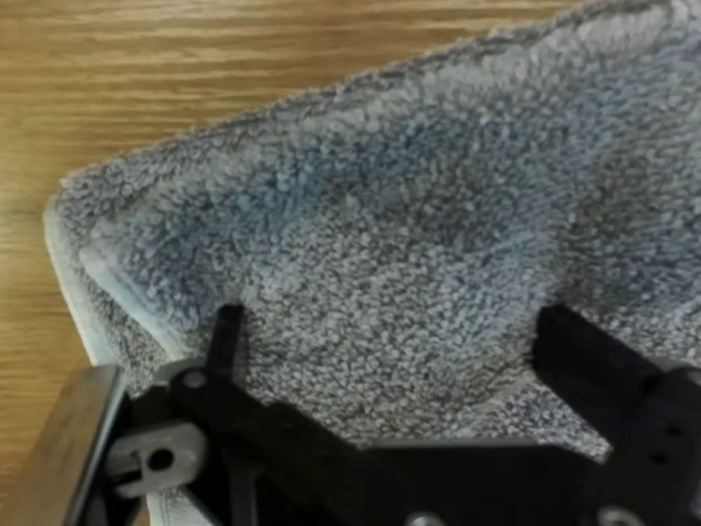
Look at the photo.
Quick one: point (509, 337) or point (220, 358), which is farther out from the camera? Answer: point (509, 337)
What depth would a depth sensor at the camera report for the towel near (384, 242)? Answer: 154 mm
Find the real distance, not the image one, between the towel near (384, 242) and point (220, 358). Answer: 58 mm
